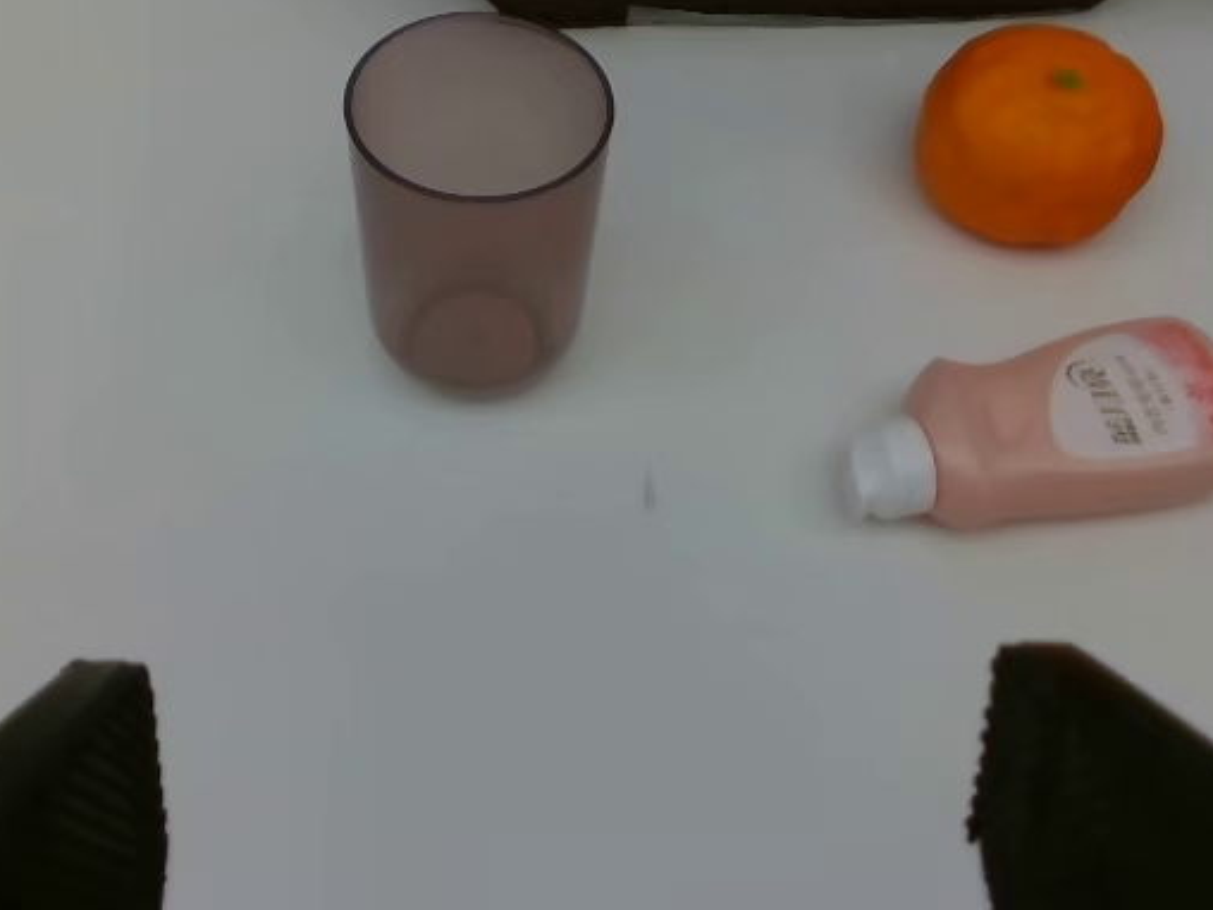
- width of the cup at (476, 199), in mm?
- about 66 mm
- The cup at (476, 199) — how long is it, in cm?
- about 10.9 cm
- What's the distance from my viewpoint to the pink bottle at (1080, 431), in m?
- about 0.403 m
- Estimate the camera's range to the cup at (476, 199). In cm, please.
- about 35.7 cm
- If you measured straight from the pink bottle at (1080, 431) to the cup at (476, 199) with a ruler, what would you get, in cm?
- about 18.2 cm
